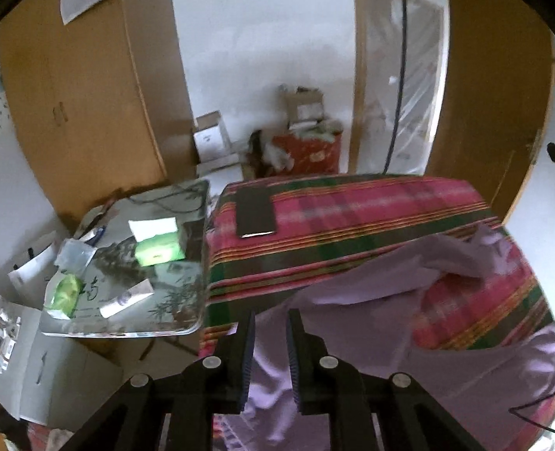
Q1. Camera-to-lilac garment at x=371, y=291 range in cm? Answer in JSON.
A1. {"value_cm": 32.4}

Q2. Depth to point x=361, y=267, please. Measure in cm. Answer in JSON.
A2. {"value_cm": 36.0}

Q3. Tell me how far it is between the dark phone at x=254, y=215 and the plaid-covered bed at x=351, y=213. Measure in cm. Answer in JSON.
A3. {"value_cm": 20.3}

Q4. For the red bag at x=308, y=151 and the plaid-covered bed at x=351, y=213, how much farther from the camera is the first in cm? Answer in JSON.
A4. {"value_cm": 70.0}

Q5. Compared with point x=267, y=188, is the dark phone at x=254, y=215 farther from the camera? Answer in JSON.
A5. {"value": false}

Q6. What is the true 3D distance from the lilac garment at x=371, y=291 to the red bag at x=308, y=151 in cm? Answer in JSON.
A6. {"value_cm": 99.1}

Q7. Quick one: depth of point x=157, y=92 in cm? Answer in JSON.
A7. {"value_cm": 80.4}

Q8. Depth-wise, how much farther is point x=130, y=93 than point x=360, y=354 in cm? Answer in JSON.
A8. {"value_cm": 39.6}

